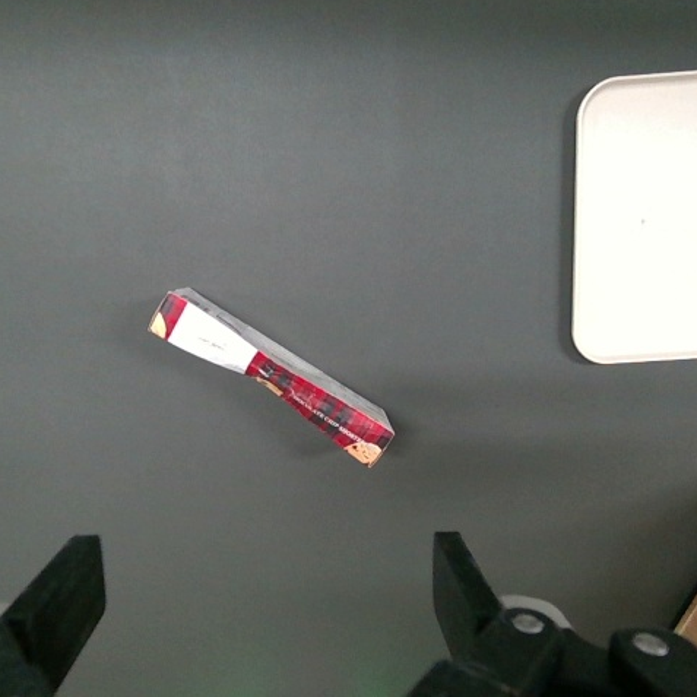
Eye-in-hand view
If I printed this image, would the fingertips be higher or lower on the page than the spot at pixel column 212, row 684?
higher
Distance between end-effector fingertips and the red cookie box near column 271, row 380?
33.2 centimetres
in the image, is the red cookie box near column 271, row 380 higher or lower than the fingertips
higher
